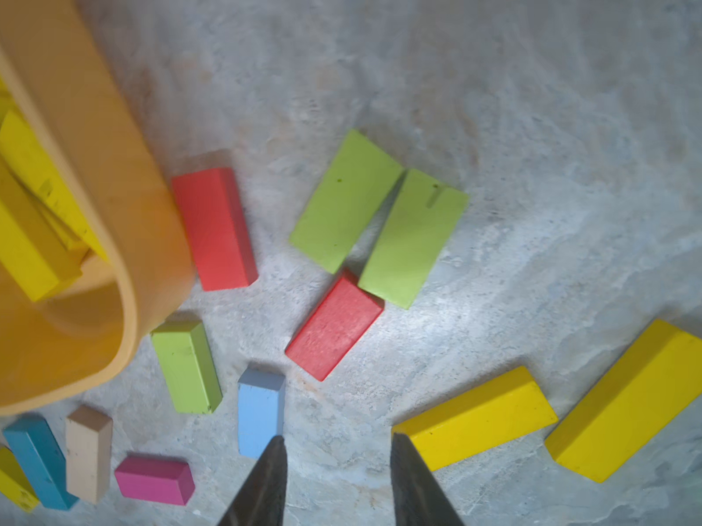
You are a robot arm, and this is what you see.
From this vantage point, how far off is point (x=573, y=80) (m)? A rough figure will do. Return JSON. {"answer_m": 0.13}
Work out how far point (x=552, y=469) is from the camera's viewpoint. [m] A rough figure will do. Return JSON. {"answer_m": 0.19}
Which sits further from the lens, point (x=541, y=478) or point (x=673, y=243)? Return JSON. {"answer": "point (x=541, y=478)"}
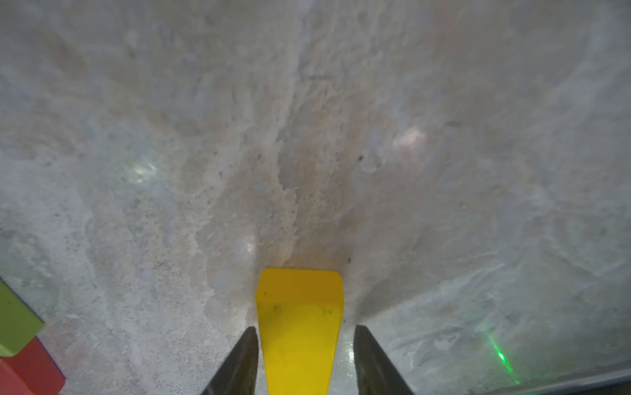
From this vantage point, how far off is point (x=171, y=270) (m)? A rough figure will do. Return JSON. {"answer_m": 0.09}
Work out how far point (x=84, y=308) is from the camera's viewpoint. [m] A rough figure will do. Return JSON. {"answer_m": 0.10}
Which sits further from the lens, point (x=85, y=276) or point (x=196, y=111)? Return JSON. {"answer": "point (x=85, y=276)"}
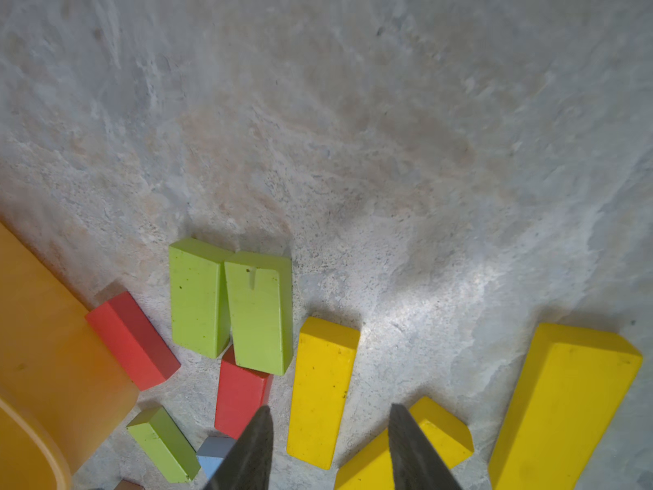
From this vantage point, how far off is point (x=117, y=330) (m)? A rough figure will do. Return JSON. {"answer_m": 0.18}
Work out how far point (x=596, y=415) is from the camera's viewpoint. [m] A rough figure will do. Return JSON. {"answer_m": 0.11}
Which sits further from the lens, point (x=498, y=191) or point (x=74, y=382)? Return JSON. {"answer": "point (x=74, y=382)"}
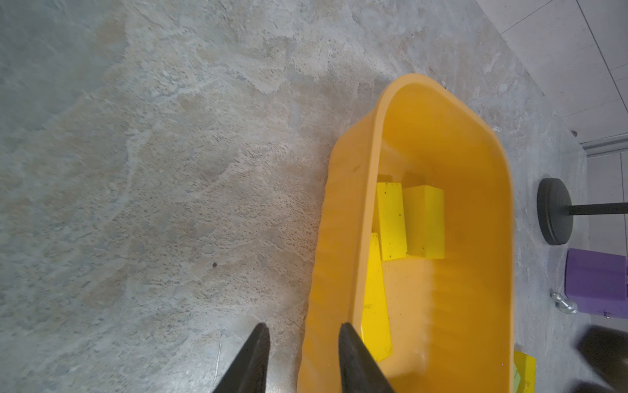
From this vantage point, how far off is point (x=325, y=138) (m)? A rough figure will do. Return JSON. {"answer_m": 0.18}
Work out how far point (x=265, y=147) is from the camera's viewpoint. [m] A rough figure will do. Return JSON. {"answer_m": 0.15}
Which sits further from the lens, point (x=226, y=293) or point (x=472, y=72)? Return JSON. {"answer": "point (x=472, y=72)"}
